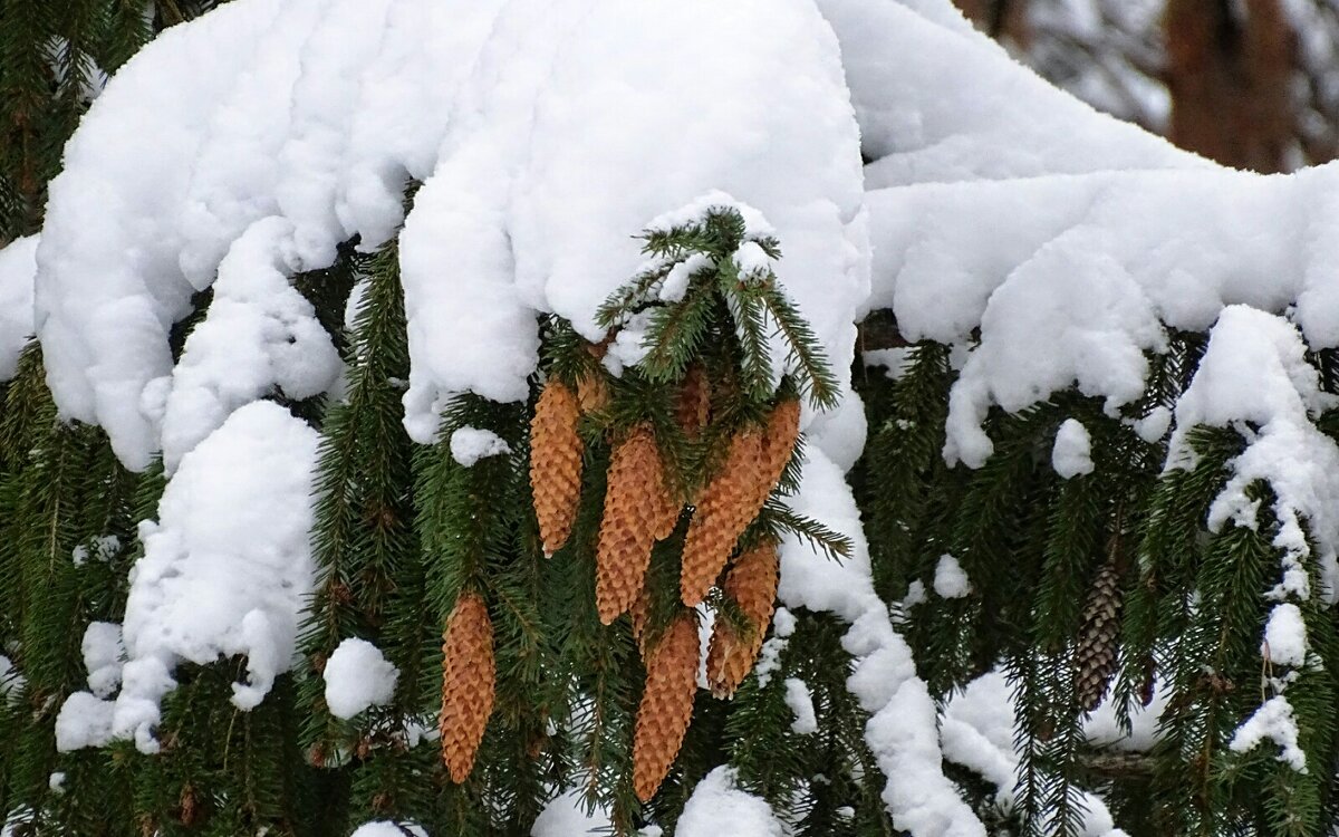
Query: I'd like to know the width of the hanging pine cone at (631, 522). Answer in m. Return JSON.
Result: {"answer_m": 0.042}
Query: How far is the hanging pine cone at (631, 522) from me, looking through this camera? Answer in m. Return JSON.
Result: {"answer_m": 1.127}
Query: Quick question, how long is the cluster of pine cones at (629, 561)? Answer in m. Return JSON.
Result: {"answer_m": 0.304}
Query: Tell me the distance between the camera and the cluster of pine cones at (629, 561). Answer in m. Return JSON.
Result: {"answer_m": 1.125}
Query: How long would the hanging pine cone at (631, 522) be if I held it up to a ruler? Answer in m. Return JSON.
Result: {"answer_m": 0.119}
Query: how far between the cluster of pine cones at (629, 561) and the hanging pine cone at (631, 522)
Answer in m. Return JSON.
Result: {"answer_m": 0.023}
